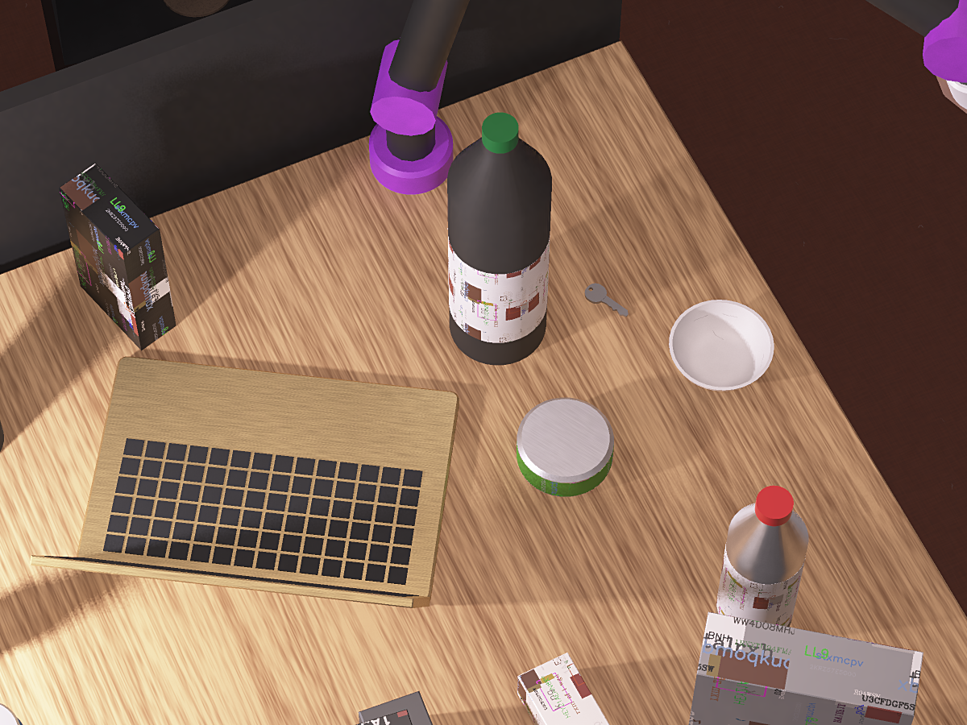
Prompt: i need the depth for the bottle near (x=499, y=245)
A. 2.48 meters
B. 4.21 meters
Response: A. 2.48 meters

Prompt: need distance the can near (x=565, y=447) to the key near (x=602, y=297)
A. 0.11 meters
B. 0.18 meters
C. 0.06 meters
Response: B. 0.18 meters

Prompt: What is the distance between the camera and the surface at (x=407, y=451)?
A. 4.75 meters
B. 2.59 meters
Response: B. 2.59 meters

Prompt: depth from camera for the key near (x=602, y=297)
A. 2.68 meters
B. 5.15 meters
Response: A. 2.68 meters

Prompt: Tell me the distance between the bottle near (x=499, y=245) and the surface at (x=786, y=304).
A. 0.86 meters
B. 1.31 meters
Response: B. 1.31 meters

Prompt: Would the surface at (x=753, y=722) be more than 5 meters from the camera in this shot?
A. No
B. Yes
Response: A. No

